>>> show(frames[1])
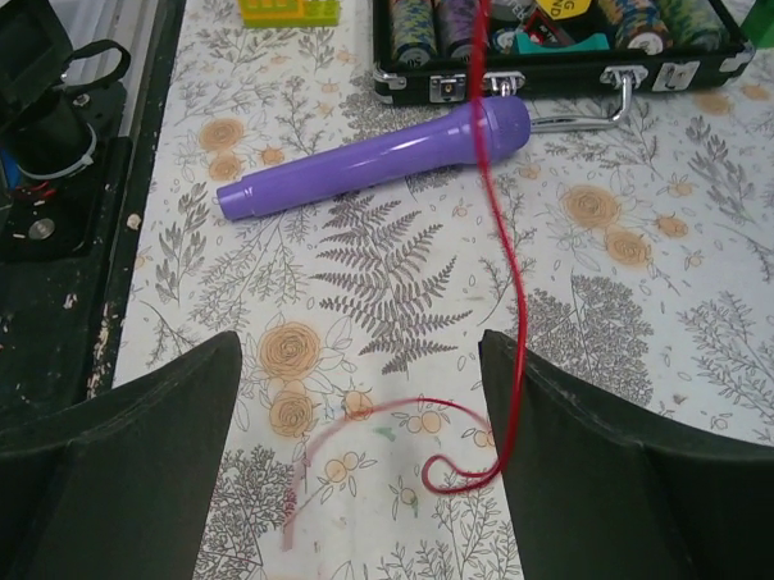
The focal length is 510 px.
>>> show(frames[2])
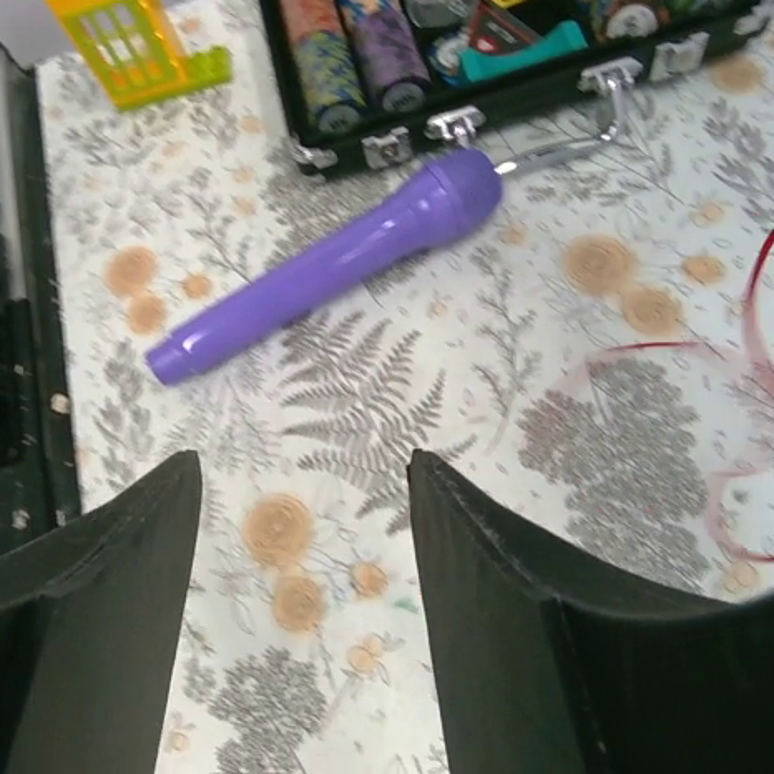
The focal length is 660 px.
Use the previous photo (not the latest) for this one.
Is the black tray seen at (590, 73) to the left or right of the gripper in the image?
Right.
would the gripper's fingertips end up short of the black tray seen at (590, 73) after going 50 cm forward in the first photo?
No.
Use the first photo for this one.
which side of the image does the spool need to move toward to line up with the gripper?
Left.
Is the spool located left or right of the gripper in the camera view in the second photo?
Right.
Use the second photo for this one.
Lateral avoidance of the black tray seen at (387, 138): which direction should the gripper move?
Left.
